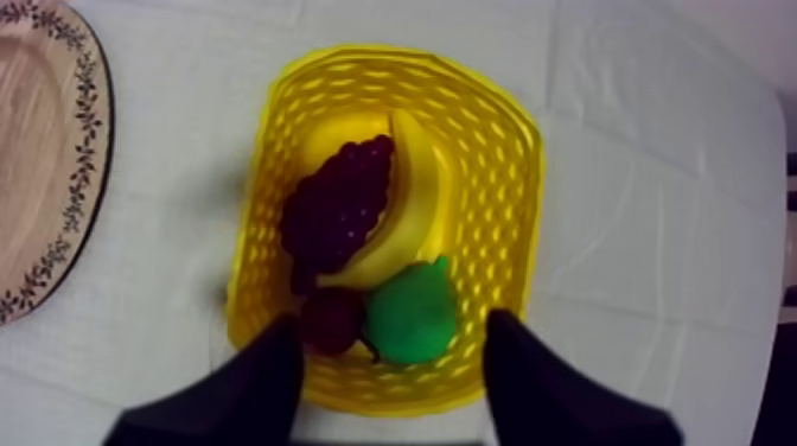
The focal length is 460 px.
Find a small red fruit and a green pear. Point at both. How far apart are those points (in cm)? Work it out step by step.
Small red fruit: pixel (331, 317), depth ~ 30.3 cm
Green pear: pixel (409, 316), depth ~ 30.2 cm
Gap in the image plane ~ 5.3 cm
Depth gap = 30.3 - 30.2 = 0.1 cm
Total distance = sqrt(gap in the image plane**2 + depth gap**2) = sqrt(5.3**2 + 0.1**2) = 5.3 cm
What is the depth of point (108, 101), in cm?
29.0
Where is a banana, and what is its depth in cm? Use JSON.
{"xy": [421, 196], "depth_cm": 34.4}
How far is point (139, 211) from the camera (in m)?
0.31
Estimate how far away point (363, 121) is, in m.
0.35
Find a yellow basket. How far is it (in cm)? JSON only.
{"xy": [518, 178], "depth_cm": 30.8}
